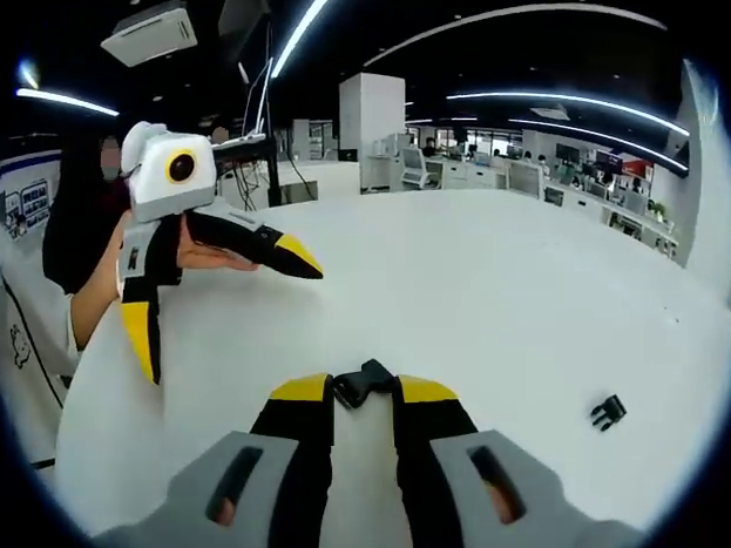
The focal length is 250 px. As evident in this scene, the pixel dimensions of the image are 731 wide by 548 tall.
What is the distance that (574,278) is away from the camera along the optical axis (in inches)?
8.72

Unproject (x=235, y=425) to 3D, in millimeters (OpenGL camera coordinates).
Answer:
(-68, -79, -98)

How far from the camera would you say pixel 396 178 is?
368.6 cm

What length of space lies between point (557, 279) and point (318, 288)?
26.2cm

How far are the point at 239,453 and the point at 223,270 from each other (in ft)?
0.821

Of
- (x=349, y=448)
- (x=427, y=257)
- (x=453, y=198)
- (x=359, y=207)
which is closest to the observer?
(x=349, y=448)

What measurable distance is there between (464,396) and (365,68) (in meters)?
5.244

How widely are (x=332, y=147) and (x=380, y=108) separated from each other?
4.840 feet

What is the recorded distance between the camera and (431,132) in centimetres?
486.4

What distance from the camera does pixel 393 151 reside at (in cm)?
366.5

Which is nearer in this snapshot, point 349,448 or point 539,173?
point 349,448

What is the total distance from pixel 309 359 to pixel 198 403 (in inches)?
3.02

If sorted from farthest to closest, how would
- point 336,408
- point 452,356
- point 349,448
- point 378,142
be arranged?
point 378,142
point 452,356
point 336,408
point 349,448

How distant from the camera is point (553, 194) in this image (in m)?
1.791

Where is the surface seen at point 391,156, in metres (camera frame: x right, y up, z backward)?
(0.425, 1.931, -3.742)

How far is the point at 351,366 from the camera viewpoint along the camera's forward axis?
0.461 ft

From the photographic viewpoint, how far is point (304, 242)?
0.322 m

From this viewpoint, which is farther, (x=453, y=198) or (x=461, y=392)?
(x=453, y=198)

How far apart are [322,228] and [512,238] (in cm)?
29.8

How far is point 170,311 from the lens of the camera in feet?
0.593

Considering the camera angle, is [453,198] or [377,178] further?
[377,178]

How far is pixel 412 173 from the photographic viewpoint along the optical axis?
327.1cm

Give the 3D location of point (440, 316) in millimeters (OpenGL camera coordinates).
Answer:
(57, -32, -181)
